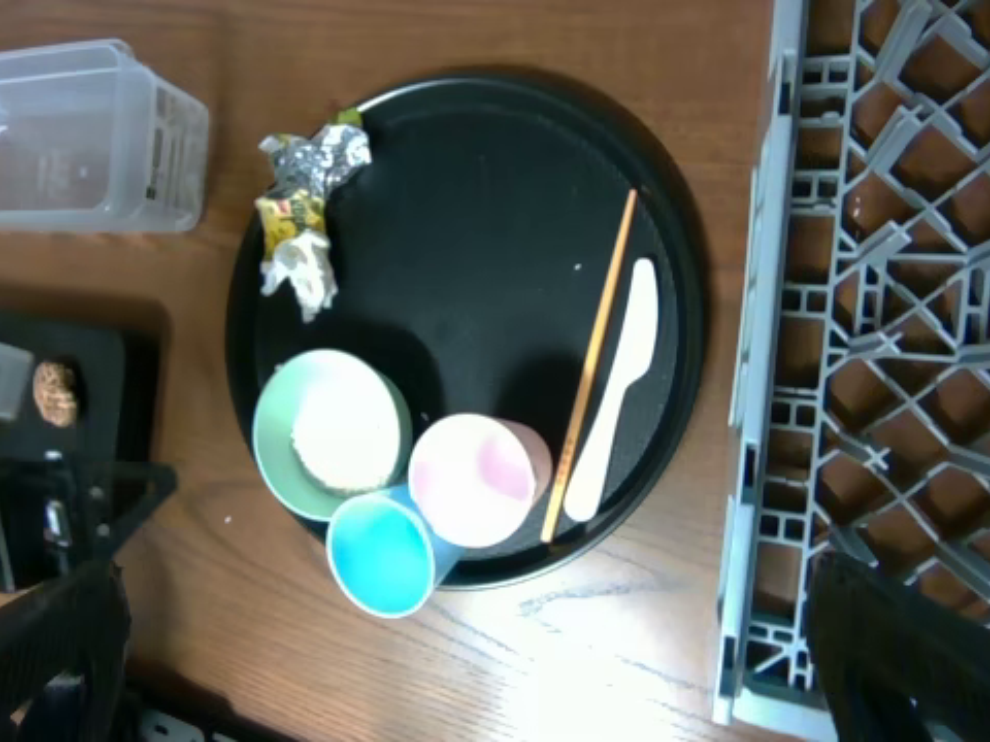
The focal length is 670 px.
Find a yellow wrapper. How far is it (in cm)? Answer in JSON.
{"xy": [291, 215], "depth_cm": 51.1}
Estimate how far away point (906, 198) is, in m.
0.373
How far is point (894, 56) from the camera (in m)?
0.370
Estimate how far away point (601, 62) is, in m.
0.452
